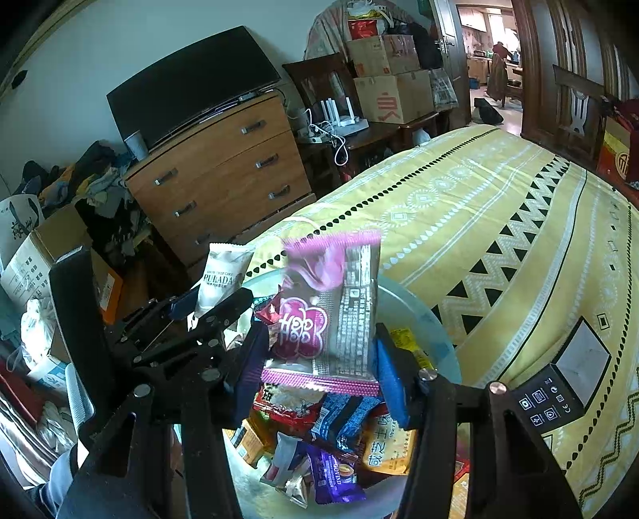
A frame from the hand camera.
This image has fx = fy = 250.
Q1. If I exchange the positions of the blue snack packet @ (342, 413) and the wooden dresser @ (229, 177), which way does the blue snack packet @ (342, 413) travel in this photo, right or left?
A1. Left

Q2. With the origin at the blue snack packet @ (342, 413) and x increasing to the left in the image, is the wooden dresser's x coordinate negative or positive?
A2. Positive

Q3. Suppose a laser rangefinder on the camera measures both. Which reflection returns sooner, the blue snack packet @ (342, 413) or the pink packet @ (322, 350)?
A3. The pink packet

